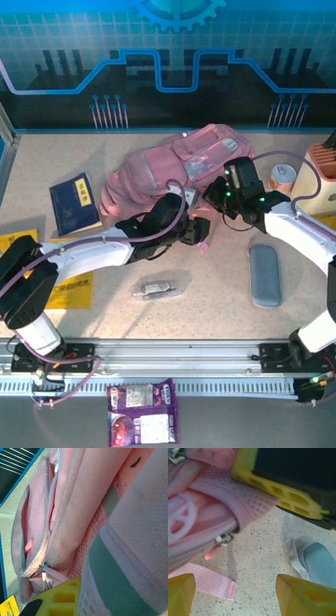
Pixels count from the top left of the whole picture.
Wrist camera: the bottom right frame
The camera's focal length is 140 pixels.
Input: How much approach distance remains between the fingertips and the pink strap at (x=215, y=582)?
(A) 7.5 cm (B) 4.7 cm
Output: A
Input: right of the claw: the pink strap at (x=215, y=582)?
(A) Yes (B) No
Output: B
